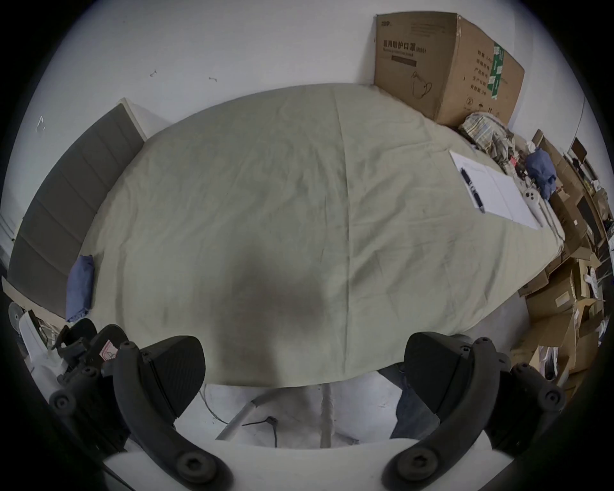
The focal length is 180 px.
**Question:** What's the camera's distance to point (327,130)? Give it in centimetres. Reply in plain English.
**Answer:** From the lens, point (327,130) is about 41.1 centimetres away.

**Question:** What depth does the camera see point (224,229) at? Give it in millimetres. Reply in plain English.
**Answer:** Point (224,229) has a depth from the camera of 278 millimetres.

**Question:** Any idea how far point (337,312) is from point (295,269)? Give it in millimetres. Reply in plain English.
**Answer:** The segment joining point (337,312) and point (295,269) has a length of 76 millimetres.

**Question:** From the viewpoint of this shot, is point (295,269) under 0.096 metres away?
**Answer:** No

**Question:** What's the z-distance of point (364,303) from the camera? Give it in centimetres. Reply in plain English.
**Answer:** The camera sees point (364,303) at a depth of 20.5 centimetres.

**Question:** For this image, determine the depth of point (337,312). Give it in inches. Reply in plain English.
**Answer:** Point (337,312) is at a depth of 8.0 inches.

